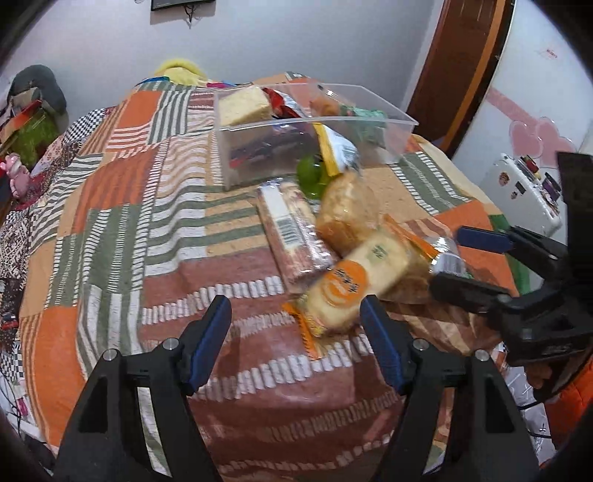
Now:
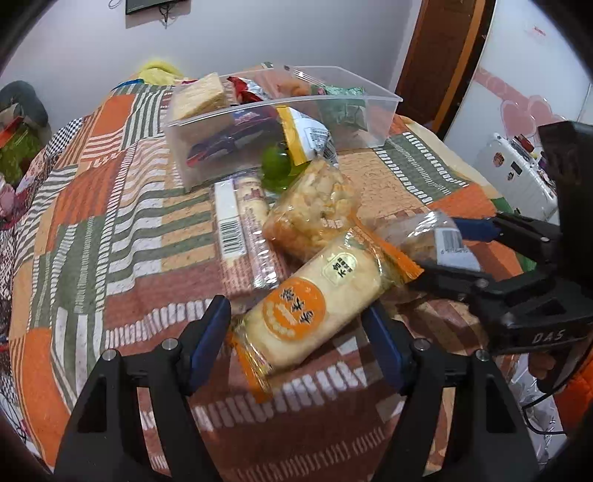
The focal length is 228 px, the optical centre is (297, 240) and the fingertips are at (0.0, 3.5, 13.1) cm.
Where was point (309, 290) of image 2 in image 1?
[356, 269]
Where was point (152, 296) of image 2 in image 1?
[198, 277]
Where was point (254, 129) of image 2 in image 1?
[290, 140]
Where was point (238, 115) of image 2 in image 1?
[278, 126]
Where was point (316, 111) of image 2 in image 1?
[345, 129]
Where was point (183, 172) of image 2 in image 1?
[225, 172]
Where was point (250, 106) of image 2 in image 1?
[292, 121]
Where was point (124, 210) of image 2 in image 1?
[161, 200]
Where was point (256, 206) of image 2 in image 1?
[303, 206]
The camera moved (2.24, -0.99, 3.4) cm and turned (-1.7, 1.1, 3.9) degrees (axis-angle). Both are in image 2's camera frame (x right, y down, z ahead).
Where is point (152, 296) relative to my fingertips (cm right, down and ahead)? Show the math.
Same point in image 1: (198, 277)
Lens distortion: too large to triangulate
Depth by eye ~ 13.6 cm
Right of the camera ~ -10.3 cm
Down from the camera ~ 4.0 cm
Offset = (right, down, depth) - fingertips = (-10.3, 4.0, 13.6) - (0.0, 3.5, 13.1) = (-10.3, 0.5, 0.5) cm
Between the fingers? no
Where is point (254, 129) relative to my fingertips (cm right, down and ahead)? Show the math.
Same point in image 1: (290, 140)
Lens distortion: too large to triangulate
Depth by eye ~ 18.7 cm
Right of the camera ~ -3.8 cm
Down from the camera ~ -10.1 cm
Offset = (right, down, depth) - fingertips = (-3.8, -10.1, 18.7) - (0.0, 3.5, 13.1) = (-3.8, -13.6, 5.6) cm
Between the fingers? no
